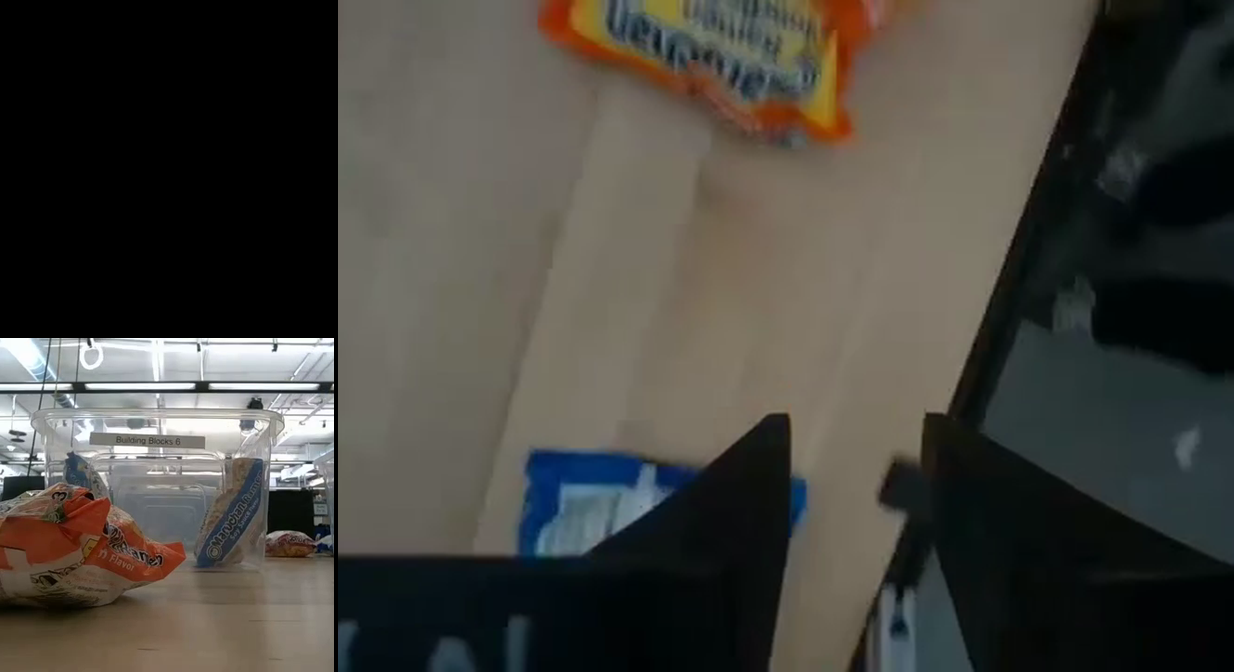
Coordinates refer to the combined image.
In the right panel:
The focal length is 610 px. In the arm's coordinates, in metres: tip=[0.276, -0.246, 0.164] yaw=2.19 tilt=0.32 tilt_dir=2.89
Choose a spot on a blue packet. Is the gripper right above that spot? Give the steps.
Blue packet: pixel (593, 508)
Spot straight below the gripper: (742, 333)
Gap right in the image ≈ -0.066 m
Gap up in the image ≈ -0.068 m
Image right, in the arm's axes = (cos(yaw), sin(yaw)) = (cos(2.19), sin(2.19)) = (-0.580, 0.814)
Image up, in the arm's axes = (-sin(yaw), cos(yaw)) = (-0.814, -0.580)
Move = gap right × image right + gap up × image up = -0.066 × (-0.580, 0.814) + (-0.068) × (-0.814, -0.580) = (0.094, -0.014) m
New position = tip + move = (0.276, -0.246) + (0.094, -0.014) = (0.370, -0.260) m
Length of the move = √(0.094² + (-0.014)²) = 0.095 m
Lined up (within 0.02 m)? 0.095 ≥ 0.02, so no
